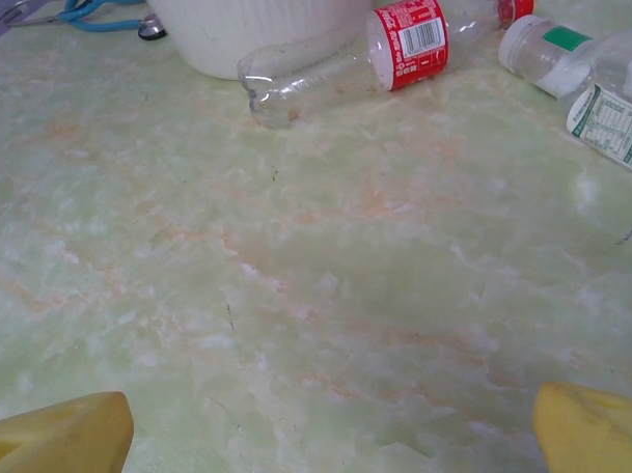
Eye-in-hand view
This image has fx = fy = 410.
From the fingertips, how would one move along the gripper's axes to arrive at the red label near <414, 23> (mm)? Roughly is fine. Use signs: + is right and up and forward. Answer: (67, 101, 277)
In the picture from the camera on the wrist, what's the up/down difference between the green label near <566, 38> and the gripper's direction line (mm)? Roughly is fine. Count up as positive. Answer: 89
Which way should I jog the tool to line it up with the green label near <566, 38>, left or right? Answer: right
